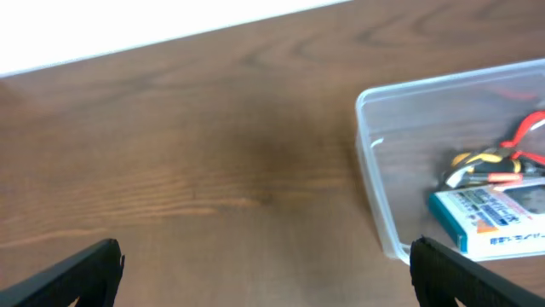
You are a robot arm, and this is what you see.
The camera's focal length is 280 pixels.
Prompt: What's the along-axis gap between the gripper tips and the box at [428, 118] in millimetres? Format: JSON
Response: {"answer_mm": 297}

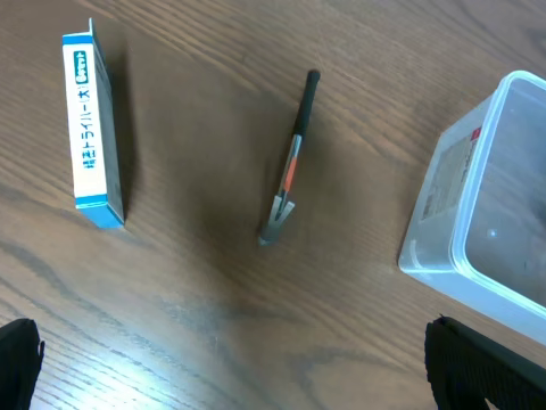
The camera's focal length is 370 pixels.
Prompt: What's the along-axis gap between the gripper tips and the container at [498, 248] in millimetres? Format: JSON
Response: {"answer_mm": 242}

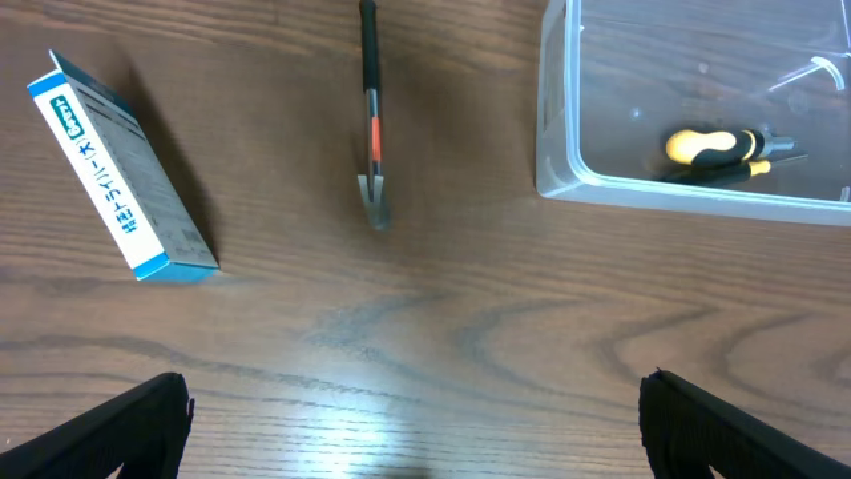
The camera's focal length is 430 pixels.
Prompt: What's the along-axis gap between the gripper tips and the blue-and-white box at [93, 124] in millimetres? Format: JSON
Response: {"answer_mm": 185}

